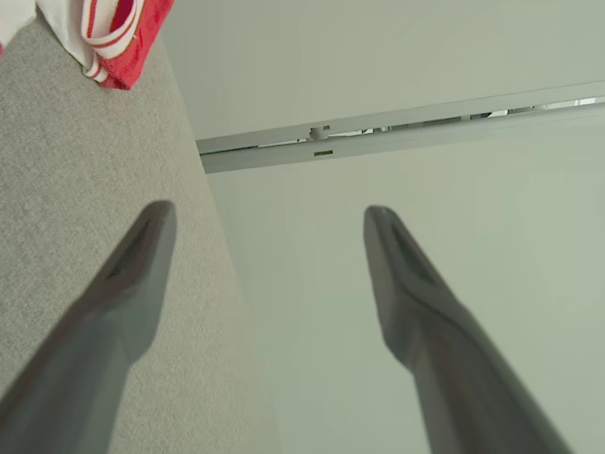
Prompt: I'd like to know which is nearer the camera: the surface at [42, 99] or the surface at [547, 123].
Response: surface at [42, 99]

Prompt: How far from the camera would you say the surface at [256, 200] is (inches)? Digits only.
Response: 37.4

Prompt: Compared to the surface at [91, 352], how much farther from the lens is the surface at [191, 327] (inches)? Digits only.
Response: 13.3

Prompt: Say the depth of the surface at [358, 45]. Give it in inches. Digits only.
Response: 30.5

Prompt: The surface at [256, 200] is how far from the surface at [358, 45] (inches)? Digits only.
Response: 13.9

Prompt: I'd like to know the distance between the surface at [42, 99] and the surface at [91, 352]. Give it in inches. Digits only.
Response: 8.0

